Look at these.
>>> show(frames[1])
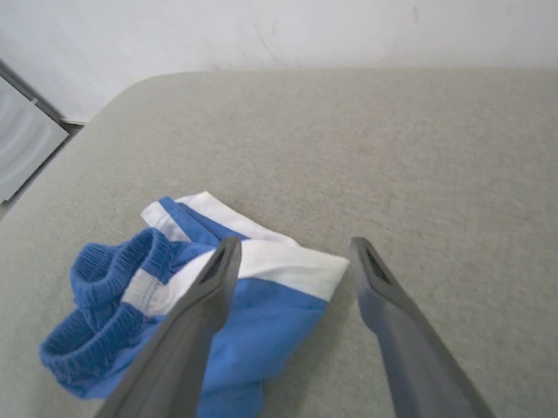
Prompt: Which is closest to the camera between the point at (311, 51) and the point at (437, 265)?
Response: The nearer one is the point at (437, 265).

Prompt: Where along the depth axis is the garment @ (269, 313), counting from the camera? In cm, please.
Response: Maybe 14.7 cm.

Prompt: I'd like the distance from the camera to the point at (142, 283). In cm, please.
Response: Estimated at 18.5 cm.

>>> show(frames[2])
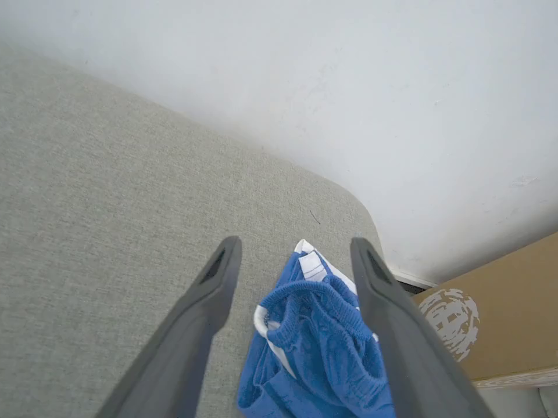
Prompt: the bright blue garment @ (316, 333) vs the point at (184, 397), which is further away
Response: The bright blue garment @ (316, 333).

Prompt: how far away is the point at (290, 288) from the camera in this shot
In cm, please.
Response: Around 21.2 cm.

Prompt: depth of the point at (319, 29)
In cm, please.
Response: 34.8 cm from the camera.

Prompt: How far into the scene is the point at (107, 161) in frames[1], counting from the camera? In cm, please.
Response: About 38.1 cm from the camera.

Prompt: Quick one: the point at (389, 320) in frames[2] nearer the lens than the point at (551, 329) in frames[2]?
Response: Yes

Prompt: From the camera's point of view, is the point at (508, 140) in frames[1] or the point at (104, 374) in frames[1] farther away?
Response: That's the point at (508, 140) in frames[1].

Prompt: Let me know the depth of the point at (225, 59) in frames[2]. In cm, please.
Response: It's 38.5 cm away.

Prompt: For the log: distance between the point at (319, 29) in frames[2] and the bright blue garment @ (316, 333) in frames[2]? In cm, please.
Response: Approximately 34.5 cm.

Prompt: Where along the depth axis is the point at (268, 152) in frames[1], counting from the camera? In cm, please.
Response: The depth is 27.4 cm.

